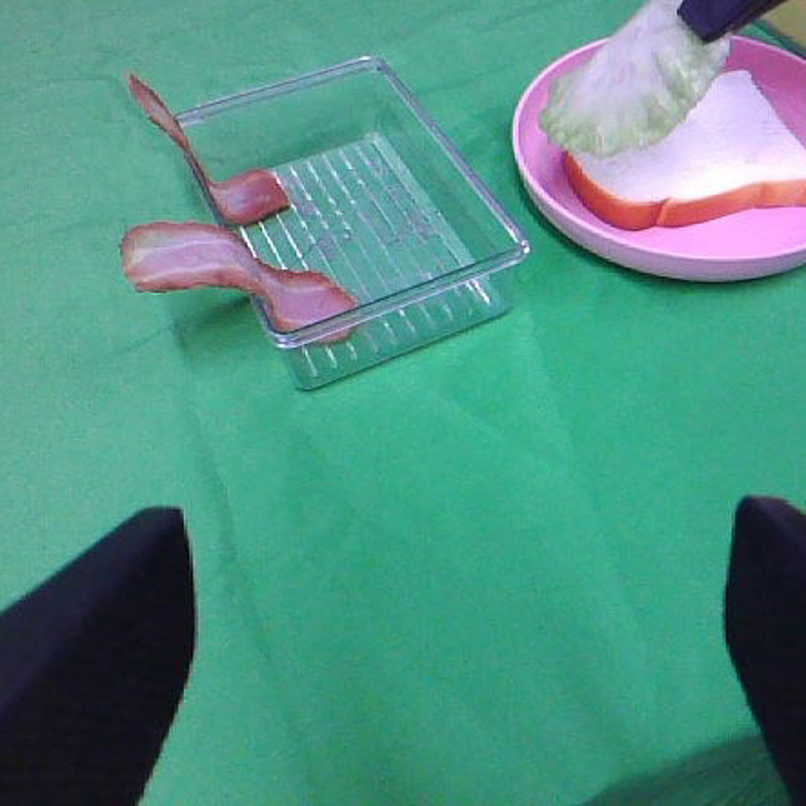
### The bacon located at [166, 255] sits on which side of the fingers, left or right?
left

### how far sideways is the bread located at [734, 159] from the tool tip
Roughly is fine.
right: 162mm

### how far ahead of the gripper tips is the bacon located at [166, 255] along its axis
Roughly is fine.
about 291mm

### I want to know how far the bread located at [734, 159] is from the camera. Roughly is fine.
about 508mm

